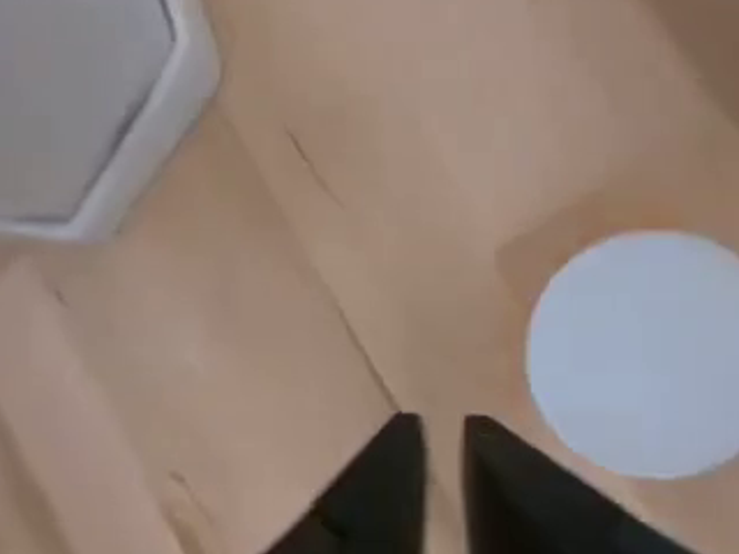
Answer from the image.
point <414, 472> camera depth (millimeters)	84
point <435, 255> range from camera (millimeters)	214
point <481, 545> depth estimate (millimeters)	90
